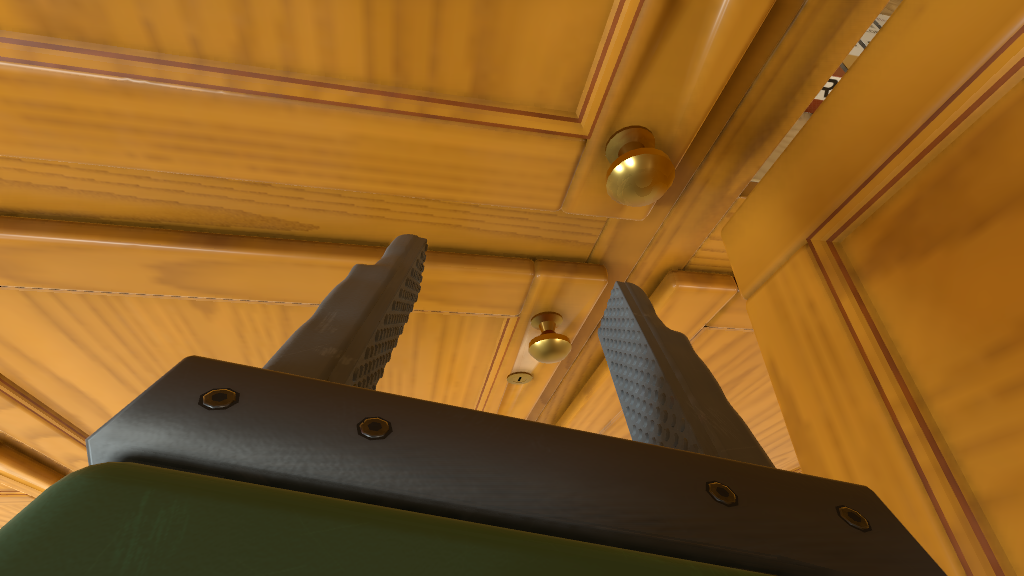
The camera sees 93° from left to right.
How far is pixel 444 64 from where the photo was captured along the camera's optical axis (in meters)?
0.22

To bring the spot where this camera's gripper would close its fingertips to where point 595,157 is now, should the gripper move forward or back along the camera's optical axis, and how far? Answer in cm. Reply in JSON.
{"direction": "forward", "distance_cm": 7.7}

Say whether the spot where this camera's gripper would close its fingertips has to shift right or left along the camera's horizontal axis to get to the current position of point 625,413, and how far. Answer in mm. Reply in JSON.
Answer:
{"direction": "right", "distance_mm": 32}

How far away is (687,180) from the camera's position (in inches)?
12.11

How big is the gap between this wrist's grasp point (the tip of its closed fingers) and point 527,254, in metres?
0.17

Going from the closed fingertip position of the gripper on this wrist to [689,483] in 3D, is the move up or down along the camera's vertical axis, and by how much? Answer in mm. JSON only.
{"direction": "down", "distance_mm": 28}

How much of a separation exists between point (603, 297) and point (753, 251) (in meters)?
0.15

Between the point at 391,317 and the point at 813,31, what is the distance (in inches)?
9.61

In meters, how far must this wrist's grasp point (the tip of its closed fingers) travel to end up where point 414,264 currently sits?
0.04

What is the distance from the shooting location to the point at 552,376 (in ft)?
1.74

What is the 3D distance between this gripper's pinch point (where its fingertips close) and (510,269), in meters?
0.16

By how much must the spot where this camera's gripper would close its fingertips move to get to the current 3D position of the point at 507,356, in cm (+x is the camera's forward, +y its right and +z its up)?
(25.8, -0.6, -6.2)

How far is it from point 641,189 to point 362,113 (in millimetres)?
139

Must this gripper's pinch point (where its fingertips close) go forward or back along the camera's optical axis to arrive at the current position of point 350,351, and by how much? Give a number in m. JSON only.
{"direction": "back", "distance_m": 0.084}

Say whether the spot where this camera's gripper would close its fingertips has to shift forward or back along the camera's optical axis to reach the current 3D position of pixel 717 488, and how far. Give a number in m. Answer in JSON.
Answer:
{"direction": "back", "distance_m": 0.115}

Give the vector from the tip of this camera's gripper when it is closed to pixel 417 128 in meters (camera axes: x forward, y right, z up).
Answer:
(0.056, -0.048, 0.079)

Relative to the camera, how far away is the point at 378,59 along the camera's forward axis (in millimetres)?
220

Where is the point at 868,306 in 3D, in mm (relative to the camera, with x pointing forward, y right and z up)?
(209, 153, -8)

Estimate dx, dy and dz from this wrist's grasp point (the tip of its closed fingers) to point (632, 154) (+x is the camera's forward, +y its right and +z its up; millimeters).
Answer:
(45, 56, 63)

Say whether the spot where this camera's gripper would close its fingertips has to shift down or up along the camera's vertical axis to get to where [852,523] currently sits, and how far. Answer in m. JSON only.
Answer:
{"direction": "down", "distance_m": 0.034}
